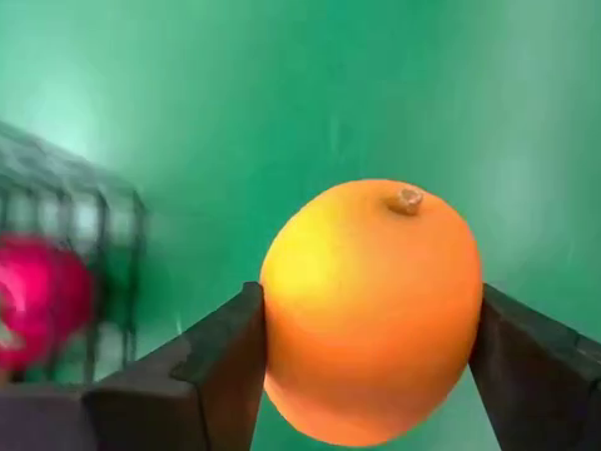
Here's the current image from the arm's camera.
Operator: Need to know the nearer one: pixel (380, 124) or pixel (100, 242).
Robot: pixel (380, 124)
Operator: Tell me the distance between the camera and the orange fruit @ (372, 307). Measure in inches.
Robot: approx. 3.1in
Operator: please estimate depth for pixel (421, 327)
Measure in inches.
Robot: approx. 3.1in
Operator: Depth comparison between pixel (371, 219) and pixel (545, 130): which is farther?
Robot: pixel (545, 130)
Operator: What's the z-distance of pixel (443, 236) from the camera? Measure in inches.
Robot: approx. 3.4in
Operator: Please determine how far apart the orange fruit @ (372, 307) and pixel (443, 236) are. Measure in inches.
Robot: approx. 0.9in
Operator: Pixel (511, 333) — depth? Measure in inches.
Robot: approx. 3.0in
